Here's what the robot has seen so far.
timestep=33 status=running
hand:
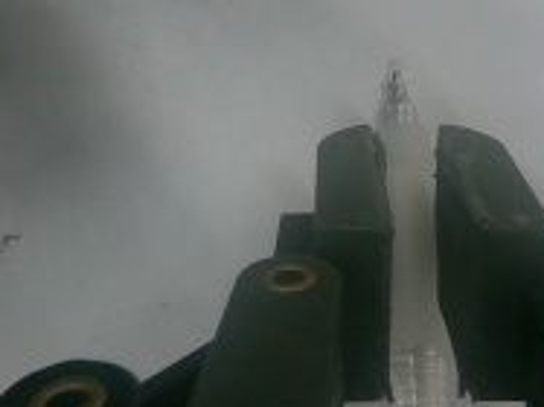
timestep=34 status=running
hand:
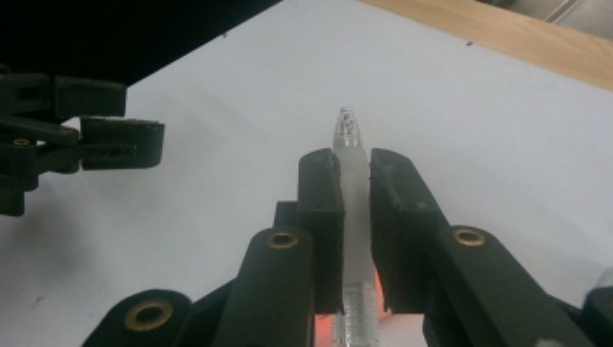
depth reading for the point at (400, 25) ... 0.358 m
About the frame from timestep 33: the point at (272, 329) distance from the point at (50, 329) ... 0.074 m
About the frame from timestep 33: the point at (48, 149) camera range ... 0.148 m
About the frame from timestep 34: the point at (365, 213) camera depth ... 0.097 m
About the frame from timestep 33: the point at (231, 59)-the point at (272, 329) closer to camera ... the point at (272, 329)
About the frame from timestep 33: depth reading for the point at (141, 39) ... 0.161 m
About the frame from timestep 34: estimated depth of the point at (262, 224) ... 0.236 m
